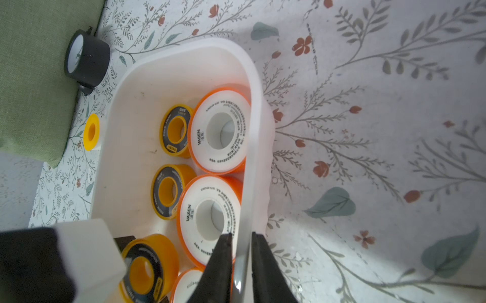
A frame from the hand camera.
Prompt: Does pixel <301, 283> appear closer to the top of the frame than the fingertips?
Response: no

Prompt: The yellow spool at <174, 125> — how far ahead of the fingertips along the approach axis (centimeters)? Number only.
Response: 11.5

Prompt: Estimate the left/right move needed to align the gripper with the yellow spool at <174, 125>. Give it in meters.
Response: 0.074 left

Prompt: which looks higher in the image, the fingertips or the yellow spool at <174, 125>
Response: the yellow spool at <174, 125>

